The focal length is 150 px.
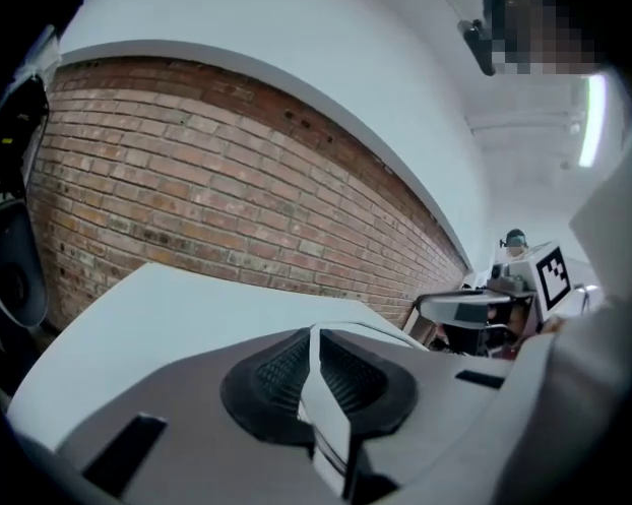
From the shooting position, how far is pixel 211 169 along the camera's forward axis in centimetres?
43.2

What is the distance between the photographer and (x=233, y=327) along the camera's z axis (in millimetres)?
262

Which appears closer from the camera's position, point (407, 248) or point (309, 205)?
point (309, 205)

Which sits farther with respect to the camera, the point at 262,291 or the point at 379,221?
the point at 379,221

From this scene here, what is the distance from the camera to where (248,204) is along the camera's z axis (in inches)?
20.26

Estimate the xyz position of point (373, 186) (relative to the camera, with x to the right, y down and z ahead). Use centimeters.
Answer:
(29.9, -34.6, 74.1)

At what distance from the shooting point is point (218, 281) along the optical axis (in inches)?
16.09

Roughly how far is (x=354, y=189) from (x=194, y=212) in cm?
67.0

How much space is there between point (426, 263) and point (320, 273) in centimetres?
106.2

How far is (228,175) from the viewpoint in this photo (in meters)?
0.461

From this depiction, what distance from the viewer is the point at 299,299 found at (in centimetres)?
51.8

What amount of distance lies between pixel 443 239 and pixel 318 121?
4.968 feet

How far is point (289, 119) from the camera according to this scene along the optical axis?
0.496 meters

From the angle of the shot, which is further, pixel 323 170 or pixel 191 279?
pixel 323 170

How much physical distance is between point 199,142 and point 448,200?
4.929ft

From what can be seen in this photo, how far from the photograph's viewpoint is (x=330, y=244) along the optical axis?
702 mm

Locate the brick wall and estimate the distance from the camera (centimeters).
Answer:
(194, 186), 42.0 centimeters

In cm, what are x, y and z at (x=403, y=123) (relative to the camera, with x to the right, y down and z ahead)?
(44.2, -65.1, 57.9)
